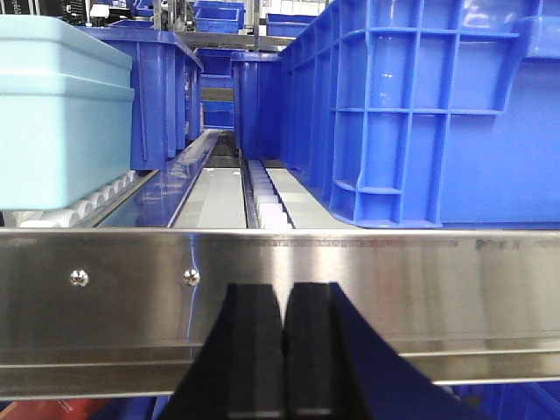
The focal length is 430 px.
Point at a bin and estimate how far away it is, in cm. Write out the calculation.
Location: (61, 118)
Edges: (67, 24), (67, 206)
Span in pixels = 206 - 24 = 182 px
True span ~ 13.4 cm
Depth = focal length * true span / span in pixels = 430 * 13.4 / 182 = 31.7 cm
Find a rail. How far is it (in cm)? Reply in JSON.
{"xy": [367, 297], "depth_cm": 24.2}
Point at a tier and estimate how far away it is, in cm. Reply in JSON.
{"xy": [437, 113], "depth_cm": 28.7}
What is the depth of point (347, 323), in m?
0.090
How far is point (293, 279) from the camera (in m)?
0.239
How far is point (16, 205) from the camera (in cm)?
32.6
